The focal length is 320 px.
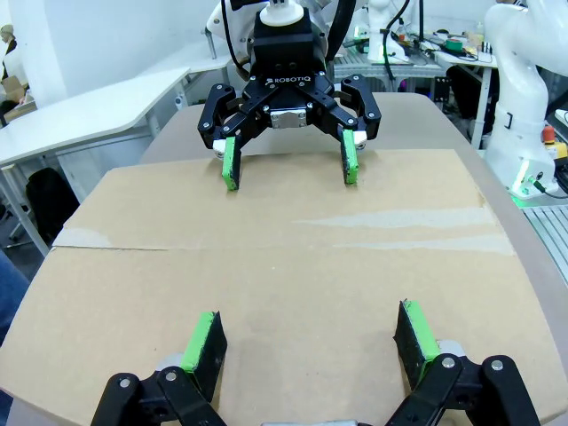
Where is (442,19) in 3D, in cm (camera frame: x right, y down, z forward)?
(149.6, -186.9, 238.4)

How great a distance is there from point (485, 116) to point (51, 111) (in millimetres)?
2183

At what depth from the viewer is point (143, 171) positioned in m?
0.291

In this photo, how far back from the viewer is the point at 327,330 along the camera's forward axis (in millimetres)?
152

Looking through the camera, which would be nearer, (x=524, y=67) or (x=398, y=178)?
(x=398, y=178)

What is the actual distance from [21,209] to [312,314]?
1.695 meters

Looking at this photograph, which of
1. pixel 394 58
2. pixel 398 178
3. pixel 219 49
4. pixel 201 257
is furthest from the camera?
pixel 219 49

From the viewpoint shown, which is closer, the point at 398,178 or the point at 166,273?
the point at 166,273

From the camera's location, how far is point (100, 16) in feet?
4.705

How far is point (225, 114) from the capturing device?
273 mm

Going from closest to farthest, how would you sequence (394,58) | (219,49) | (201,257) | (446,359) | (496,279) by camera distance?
(446,359) < (496,279) < (201,257) < (394,58) < (219,49)

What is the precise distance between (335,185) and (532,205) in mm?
569

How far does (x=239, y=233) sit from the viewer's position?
0.213 metres

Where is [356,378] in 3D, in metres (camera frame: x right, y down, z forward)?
(0.032, 0.070, 0.127)

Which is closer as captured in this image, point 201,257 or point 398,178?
point 201,257

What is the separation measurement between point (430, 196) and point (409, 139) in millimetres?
314

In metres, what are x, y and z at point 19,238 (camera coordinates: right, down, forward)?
(-1.896, 0.148, 1.758)

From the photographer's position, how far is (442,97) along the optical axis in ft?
4.674

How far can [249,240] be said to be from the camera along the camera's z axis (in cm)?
20.6

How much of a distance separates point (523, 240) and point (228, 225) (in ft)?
1.094

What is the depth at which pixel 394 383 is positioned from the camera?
122mm

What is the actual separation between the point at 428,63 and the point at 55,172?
6.941ft

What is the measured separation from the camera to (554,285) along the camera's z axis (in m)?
0.254
